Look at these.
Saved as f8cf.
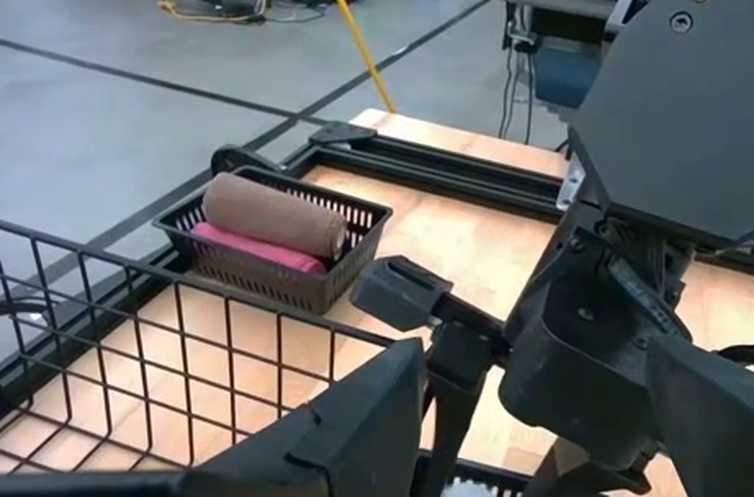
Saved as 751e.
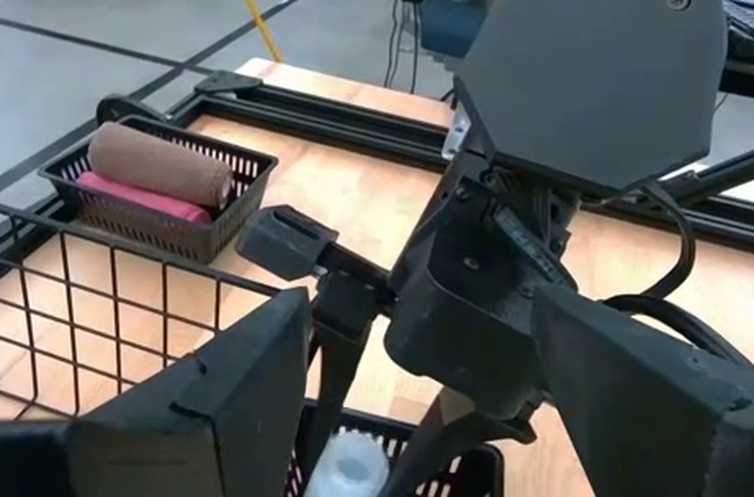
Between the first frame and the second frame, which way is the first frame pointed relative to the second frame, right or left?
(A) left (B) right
(A)

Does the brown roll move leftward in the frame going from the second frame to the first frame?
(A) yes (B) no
(B)

